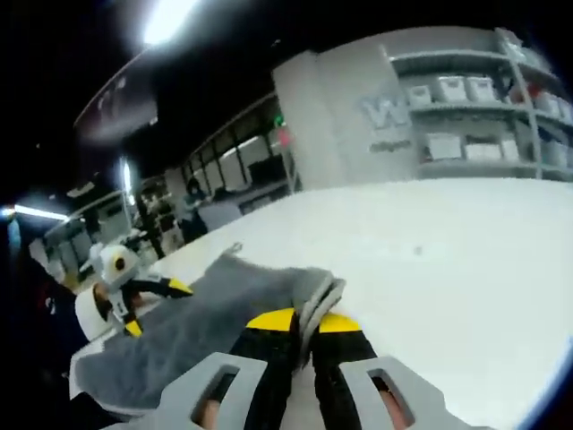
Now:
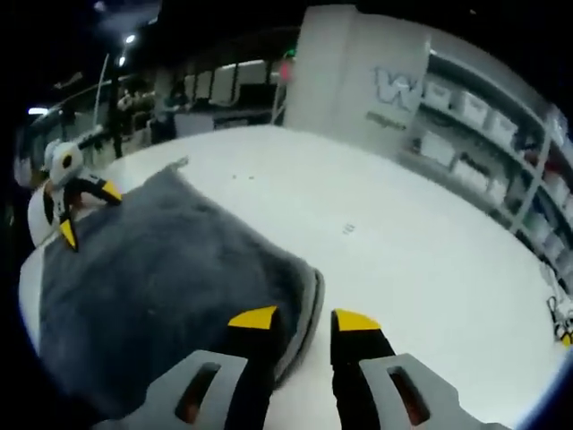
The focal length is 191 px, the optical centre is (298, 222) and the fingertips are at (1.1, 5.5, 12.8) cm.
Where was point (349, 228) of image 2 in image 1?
[417, 250]
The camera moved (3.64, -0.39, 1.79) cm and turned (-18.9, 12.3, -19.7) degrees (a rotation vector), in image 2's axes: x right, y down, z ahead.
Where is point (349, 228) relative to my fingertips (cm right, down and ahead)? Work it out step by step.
In image 1: (417, 250)
Lens distortion: too large to triangulate
Depth by eye ≈ 26.5 cm
Right of the camera ≈ 7.3 cm
Down from the camera ≈ 0.9 cm
Offset = (right, down, depth) − fingertips = (7.3, 0.9, 26.5) − (1.1, 5.5, 12.8) = (6.2, -4.6, 13.7) cm
Would closing now pinch that exact spot? no
